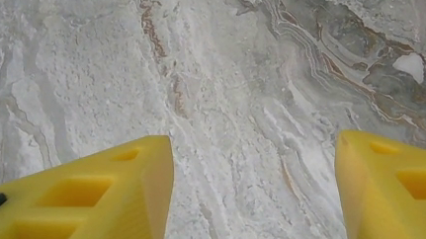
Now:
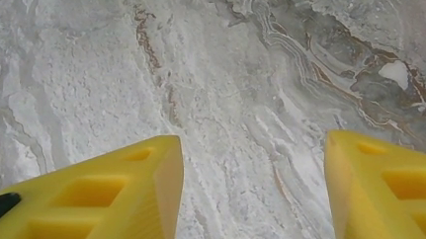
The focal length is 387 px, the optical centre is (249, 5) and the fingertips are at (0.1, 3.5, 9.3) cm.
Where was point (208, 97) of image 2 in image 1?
[214, 88]
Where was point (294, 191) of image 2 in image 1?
[302, 186]
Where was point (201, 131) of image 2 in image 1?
[207, 123]
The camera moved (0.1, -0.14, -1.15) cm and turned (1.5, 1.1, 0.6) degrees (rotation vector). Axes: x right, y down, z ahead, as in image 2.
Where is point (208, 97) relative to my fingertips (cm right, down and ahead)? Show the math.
In image 1: (214, 88)
Lens distortion: small
Corrected for the turn = (214, 88) rotated by (-1.5, -1.1, -0.6) degrees = (207, 99)
Shift in y = 99 - 97 = 2 px, too small to triangulate
Estimated depth ≈ 29.6 cm
Right of the camera = (x - centre x) * depth / focal length = (208 - 249) * 29.6 / 387 = -3.1 cm
Down from the camera = (y - centre y) * depth / focal length = (97 - 5) * 29.6 / 387 = 7.0 cm
Offset = (right, down, depth) - fingertips = (-3.1, 7.0, 29.6) - (0.1, 3.5, 9.3) = (-3.2, 3.5, 20.3) cm
Between the fingers? no
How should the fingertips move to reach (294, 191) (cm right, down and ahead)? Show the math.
In image 1: (302, 186)
Lens distortion: small
Corrected for the turn = (302, 186) rotated by (-1.5, -1.1, -0.6) degrees = (297, 197)
Shift in y = 197 - 191 = 6 px, too small to triangulate
Estimated depth ≈ 25.1 cm
Right of the camera = (x - centre x) * depth / focal length = (294 - 249) * 25.1 / 387 = 2.9 cm
Down from the camera = (y - centre y) * depth / focal length = (191 - 5) * 25.1 / 387 = 12.1 cm
Offset = (right, down, depth) - fingertips = (2.9, 12.1, 25.1) - (0.1, 3.5, 9.3) = (2.8, 8.6, 15.8) cm
Between the fingers? no
